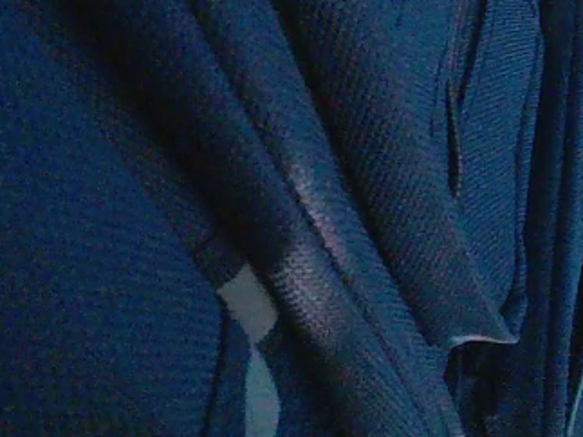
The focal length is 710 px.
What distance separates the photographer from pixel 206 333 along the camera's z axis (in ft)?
0.218

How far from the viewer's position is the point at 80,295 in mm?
57

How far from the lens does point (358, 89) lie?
0.127m

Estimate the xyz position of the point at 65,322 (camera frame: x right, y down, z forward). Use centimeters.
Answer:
(-1.8, 0.8, 5.5)

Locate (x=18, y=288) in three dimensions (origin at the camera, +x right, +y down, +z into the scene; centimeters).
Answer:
(-2.1, 0.5, 5.4)

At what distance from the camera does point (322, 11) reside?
11.9cm

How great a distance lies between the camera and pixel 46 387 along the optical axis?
2.14 inches

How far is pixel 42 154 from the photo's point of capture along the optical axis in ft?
0.192

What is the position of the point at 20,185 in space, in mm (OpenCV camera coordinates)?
(-22, -3, 56)

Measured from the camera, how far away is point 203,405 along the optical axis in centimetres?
6.2

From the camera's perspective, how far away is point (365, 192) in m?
0.136

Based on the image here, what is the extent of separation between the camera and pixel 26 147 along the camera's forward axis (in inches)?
2.25
